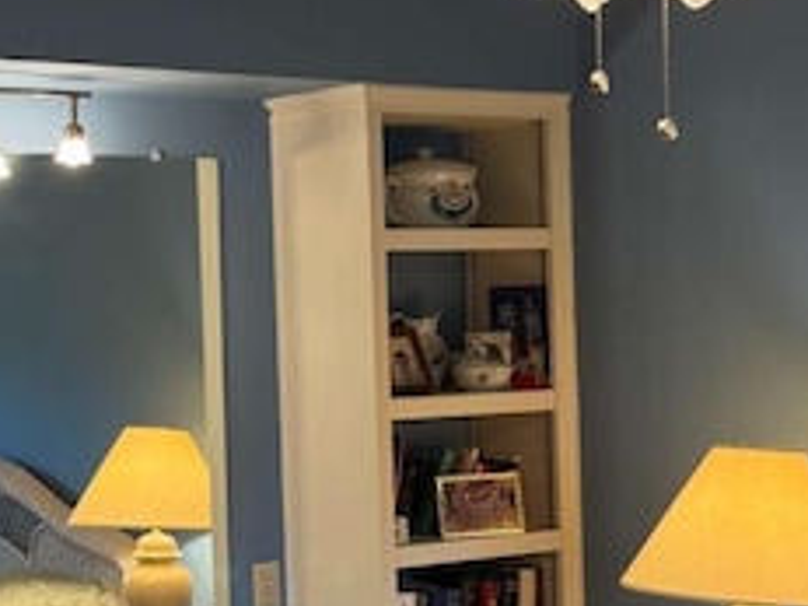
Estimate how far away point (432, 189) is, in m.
4.289
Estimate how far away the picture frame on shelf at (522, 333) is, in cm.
442.0
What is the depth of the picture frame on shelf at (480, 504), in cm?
432.4
